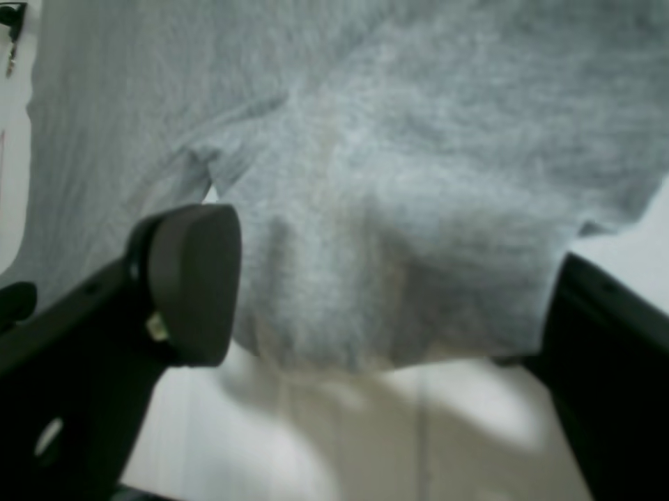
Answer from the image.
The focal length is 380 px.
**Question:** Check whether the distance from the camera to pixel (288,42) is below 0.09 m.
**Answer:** No.

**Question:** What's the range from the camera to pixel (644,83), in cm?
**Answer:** 9.8 cm.

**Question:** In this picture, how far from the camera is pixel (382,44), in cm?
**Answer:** 15.4 cm.

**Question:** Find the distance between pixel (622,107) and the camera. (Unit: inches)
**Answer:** 3.9 in.

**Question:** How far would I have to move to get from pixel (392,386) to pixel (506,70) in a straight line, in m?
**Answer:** 0.120 m.

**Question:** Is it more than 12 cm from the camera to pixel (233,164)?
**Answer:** Yes.

